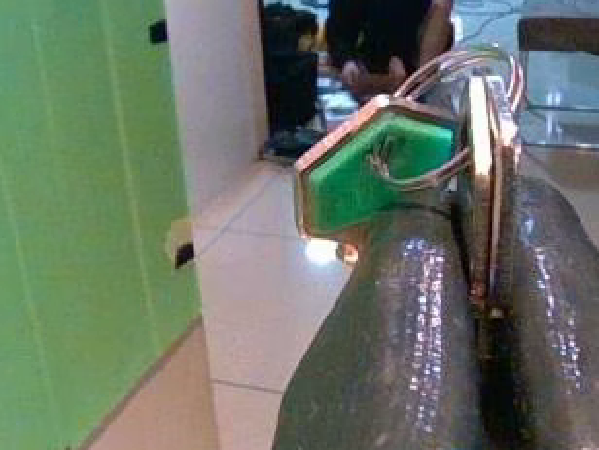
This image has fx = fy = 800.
Comparing the surface at [448, 258] with the surface at [8, 41], the object at greater depth is the surface at [8, 41].
In the real scene, the keys near [417, 150] and the surface at [372, 324] are separated by 29mm, point to point.
From where the picture was taken, the keys near [417, 150] is about 91mm away.
Looking through the camera, the surface at [154, 314] is about 634mm away.
Measured from the camera, the surface at [181, 283] is 666mm away.
